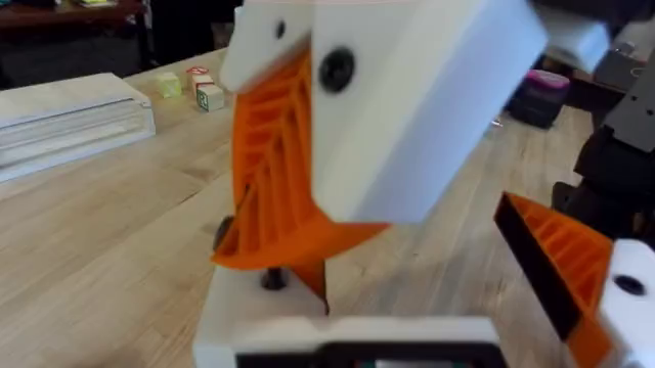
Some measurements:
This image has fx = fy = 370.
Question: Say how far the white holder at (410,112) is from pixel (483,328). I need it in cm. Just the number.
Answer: 5.0

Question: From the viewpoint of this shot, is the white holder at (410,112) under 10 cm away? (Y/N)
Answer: Y

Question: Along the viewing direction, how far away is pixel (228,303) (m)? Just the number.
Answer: 0.099

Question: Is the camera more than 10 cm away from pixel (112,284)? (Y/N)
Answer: Y

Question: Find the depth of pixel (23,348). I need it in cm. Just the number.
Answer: 26.9

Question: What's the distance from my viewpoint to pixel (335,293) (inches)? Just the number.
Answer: 13.5

